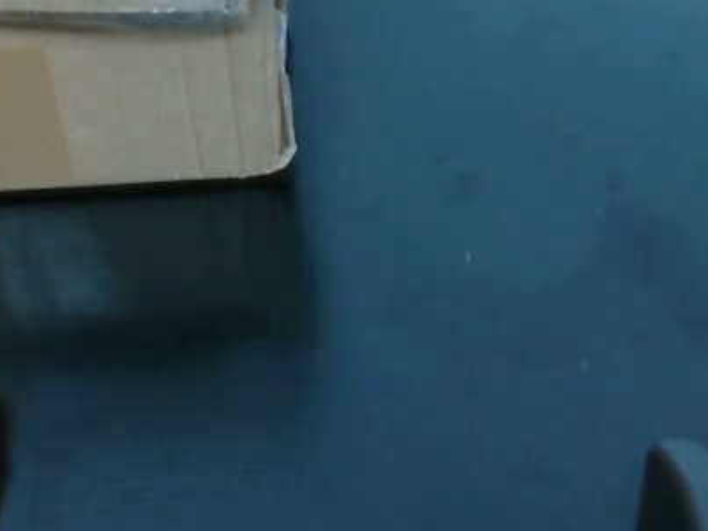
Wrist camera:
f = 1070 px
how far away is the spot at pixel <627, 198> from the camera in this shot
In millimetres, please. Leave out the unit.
504
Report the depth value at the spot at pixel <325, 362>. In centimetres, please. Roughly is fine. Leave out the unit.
43
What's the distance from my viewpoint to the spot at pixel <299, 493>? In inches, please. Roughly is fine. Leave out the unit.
15
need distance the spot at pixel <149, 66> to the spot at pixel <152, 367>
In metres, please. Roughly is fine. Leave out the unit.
0.13
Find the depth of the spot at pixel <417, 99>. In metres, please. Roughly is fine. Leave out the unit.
0.56
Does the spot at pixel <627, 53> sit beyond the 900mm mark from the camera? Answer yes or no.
no
